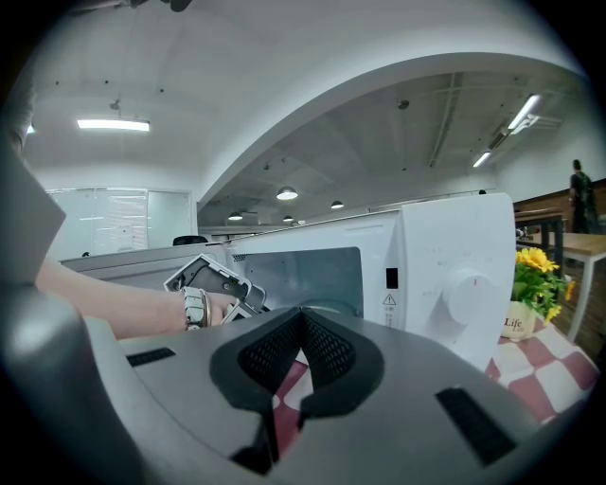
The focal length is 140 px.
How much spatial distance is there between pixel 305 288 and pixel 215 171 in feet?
8.595

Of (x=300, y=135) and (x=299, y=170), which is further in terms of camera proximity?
(x=299, y=170)

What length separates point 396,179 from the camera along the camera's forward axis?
4706 mm

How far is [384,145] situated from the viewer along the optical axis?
3.194 metres

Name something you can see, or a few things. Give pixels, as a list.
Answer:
- white microwave (444,285)
- checked cloth (554,365)
- round dial (469,296)

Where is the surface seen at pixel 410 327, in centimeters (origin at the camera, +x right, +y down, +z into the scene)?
(9.7, 7.9, 10.1)

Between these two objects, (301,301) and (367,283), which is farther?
(301,301)

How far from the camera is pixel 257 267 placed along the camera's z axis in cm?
38.6

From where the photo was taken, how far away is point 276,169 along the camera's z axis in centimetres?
386.6

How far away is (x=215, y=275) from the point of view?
0.168 metres

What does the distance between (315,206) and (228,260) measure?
21.814 ft

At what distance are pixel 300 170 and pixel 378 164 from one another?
2.650 meters

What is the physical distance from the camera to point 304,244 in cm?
19.4

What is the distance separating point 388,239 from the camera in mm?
134

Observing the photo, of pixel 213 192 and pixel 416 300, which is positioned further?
pixel 213 192

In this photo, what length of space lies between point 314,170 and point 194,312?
4810 mm

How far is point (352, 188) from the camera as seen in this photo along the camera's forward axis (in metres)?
5.725

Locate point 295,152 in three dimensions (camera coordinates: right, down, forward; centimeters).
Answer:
(-21.9, -230.3, 341.3)
